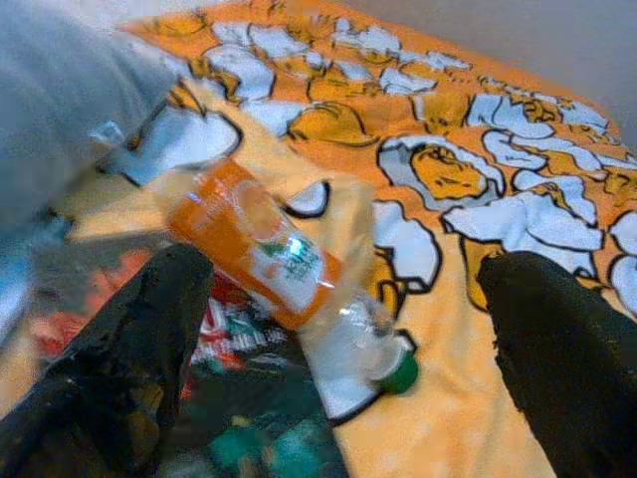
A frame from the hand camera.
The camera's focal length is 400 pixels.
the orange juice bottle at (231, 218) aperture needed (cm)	4.4
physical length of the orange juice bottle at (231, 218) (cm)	9.2
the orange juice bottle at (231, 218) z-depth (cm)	20.6
